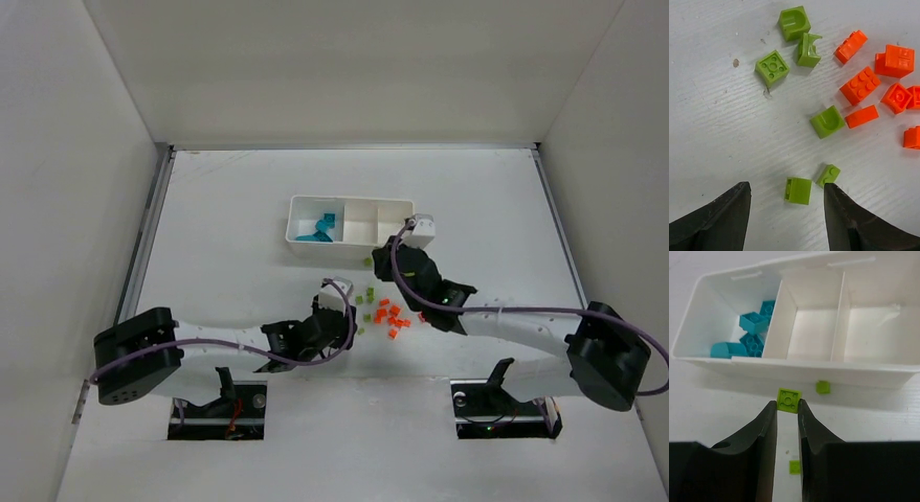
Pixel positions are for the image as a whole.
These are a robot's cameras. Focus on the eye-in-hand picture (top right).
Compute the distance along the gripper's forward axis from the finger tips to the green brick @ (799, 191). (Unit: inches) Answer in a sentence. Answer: The green brick @ (799, 191) lies ahead of the gripper tips, along the gripper axis, by 0.3 in.
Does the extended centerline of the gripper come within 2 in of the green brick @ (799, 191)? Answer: yes
